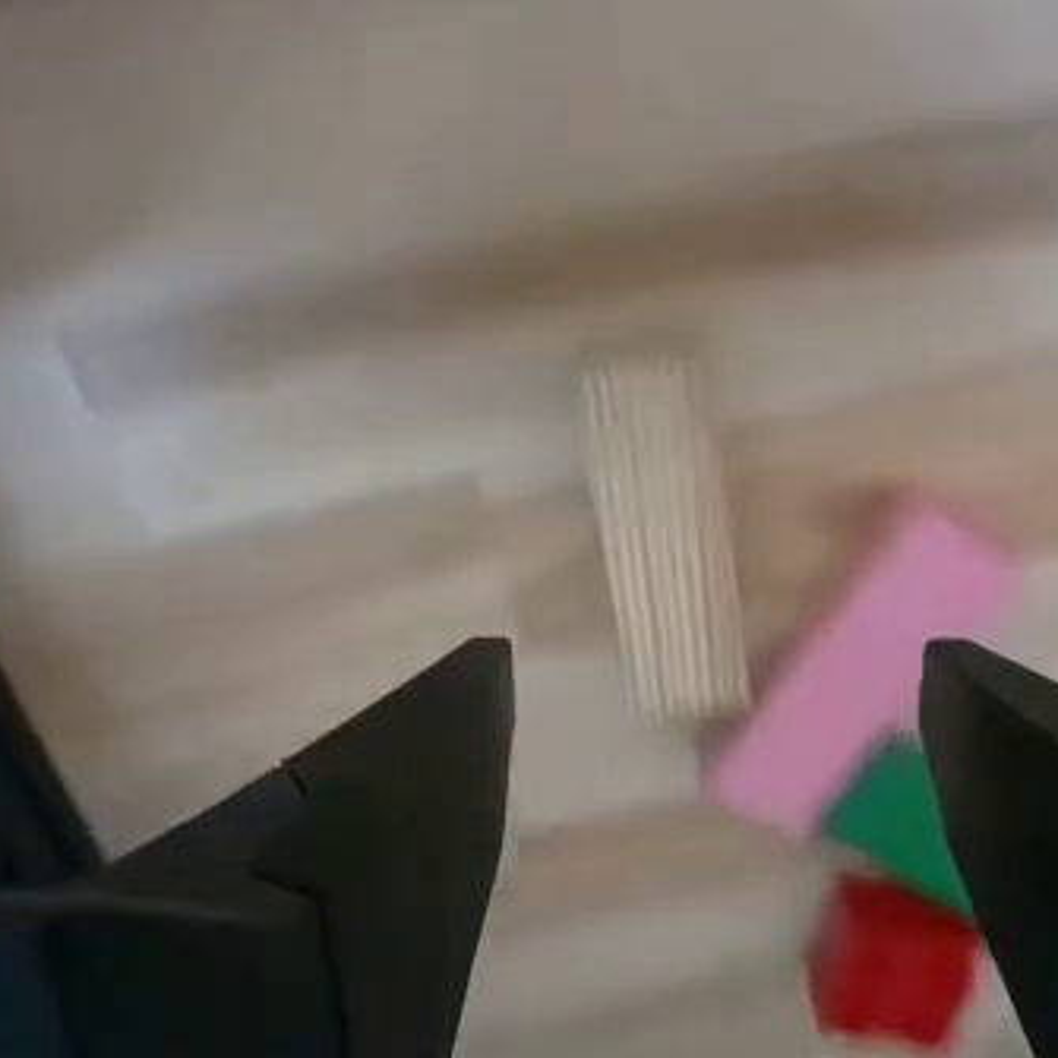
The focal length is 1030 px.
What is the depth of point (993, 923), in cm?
9.1
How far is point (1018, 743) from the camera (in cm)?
8.4
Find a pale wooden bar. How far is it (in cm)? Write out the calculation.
Position in the image: (661, 538)
Edges: (601, 555), (731, 530)
Size in the image = sqrt((731 - 601)**2 + (555 - 530)**2) = 132 px
True size ~ 2.6 cm
Distance = focal length * true size / size in the image = 1030 * 2.6 / 132 = 20.3 cm
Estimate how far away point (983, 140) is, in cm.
17.3
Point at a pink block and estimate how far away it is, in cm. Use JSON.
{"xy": [863, 664], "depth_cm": 20.8}
